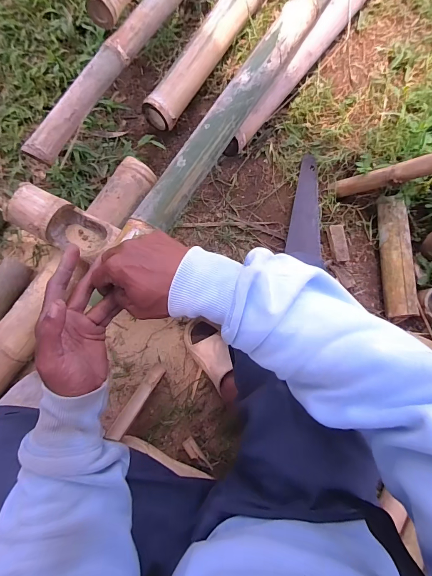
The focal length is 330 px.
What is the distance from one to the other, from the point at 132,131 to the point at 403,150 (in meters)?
0.649

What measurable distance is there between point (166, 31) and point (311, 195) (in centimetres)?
57.1

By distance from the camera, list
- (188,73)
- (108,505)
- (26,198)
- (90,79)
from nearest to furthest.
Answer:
(108,505), (26,198), (90,79), (188,73)

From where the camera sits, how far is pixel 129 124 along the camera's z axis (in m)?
0.868

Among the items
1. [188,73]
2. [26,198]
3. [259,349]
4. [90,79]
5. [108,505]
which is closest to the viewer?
[259,349]

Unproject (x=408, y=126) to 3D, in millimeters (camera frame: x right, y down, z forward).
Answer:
(424, -355, 734)

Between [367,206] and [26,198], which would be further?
[367,206]

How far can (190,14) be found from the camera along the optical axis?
87.4 centimetres

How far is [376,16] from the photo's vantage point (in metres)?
0.829

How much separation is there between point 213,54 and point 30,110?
18.59 inches

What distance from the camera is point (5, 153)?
0.820 m

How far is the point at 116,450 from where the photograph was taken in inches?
14.50

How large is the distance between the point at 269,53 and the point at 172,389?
71.6 centimetres

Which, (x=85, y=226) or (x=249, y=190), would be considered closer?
(x=85, y=226)

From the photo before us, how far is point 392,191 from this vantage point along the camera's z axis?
75.1 centimetres

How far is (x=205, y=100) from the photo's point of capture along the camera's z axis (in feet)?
2.810

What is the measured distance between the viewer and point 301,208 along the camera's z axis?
2.509ft

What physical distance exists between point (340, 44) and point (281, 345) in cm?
87.3

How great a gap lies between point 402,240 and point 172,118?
23.52 inches

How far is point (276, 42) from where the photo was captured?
2.173 feet

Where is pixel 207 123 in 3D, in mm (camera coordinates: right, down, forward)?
(-16, -309, 624)

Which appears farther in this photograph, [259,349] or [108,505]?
[108,505]

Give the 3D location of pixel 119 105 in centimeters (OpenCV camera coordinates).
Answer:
(-25.0, -47.2, 86.5)
